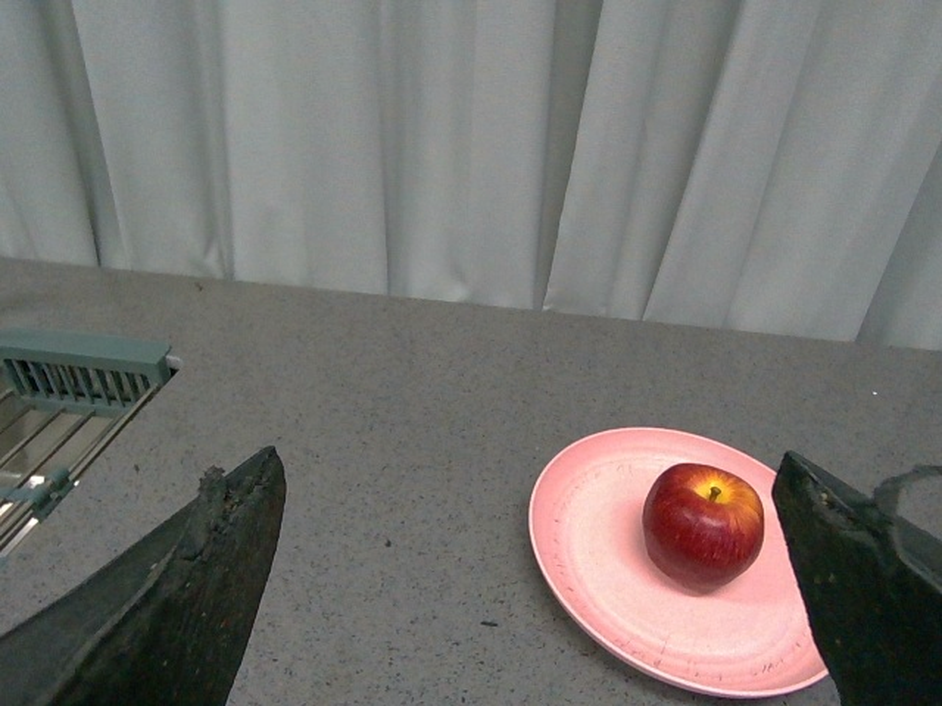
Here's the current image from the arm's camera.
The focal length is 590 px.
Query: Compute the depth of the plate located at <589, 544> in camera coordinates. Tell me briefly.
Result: Estimated at 0.436 meters.
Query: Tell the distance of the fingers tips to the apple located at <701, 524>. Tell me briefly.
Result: approx 0.316 meters
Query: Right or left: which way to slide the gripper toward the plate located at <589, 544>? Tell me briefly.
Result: Going by the photo, right.
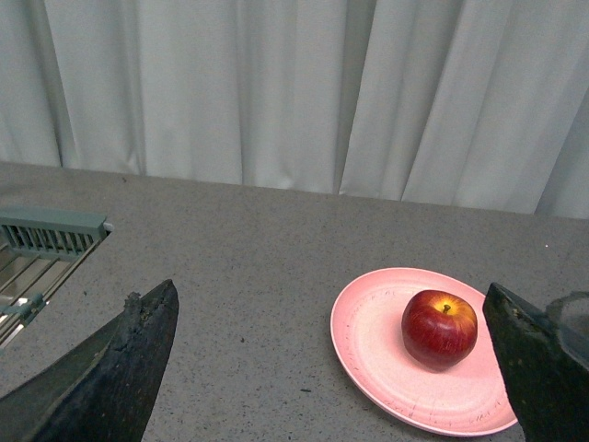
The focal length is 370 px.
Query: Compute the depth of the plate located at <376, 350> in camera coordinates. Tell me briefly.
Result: Estimated at 0.426 meters.
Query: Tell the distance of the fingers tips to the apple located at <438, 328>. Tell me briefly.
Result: approx 0.316 meters
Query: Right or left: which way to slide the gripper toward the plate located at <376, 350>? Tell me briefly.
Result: Going by the photo, right.
